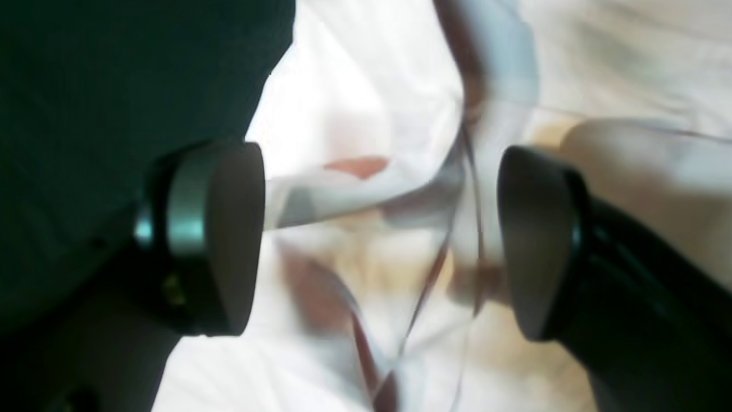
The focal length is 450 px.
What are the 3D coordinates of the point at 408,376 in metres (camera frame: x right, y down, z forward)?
(0.019, 0.076, 0.199)

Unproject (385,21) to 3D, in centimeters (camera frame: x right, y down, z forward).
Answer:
(0.7, -6.4, 15.6)

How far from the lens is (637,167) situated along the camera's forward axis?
0.447 feet

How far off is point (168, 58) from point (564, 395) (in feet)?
0.74

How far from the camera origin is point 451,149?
14.6 cm

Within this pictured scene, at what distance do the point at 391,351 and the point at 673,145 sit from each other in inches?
5.18

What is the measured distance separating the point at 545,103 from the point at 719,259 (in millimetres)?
71

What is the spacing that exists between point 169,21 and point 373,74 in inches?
4.24

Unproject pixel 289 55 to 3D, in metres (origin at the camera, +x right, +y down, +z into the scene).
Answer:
(-0.030, -0.060, 0.181)

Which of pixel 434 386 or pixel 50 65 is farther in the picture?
pixel 50 65

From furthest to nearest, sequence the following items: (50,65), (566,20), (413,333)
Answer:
(50,65), (413,333), (566,20)

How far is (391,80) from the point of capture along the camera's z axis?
160 mm

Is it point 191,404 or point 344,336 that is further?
point 191,404

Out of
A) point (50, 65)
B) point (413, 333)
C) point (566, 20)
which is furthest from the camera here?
point (50, 65)

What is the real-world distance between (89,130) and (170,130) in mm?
65

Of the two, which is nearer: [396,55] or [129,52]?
[396,55]

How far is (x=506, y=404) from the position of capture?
0.19 metres

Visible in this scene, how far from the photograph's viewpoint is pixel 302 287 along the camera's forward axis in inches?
7.92

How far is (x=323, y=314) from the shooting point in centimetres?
20.2

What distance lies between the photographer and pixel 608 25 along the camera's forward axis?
129 mm

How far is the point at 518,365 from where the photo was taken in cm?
17.7

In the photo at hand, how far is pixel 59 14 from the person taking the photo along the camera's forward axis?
24.0 centimetres

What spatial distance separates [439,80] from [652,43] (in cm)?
6.2
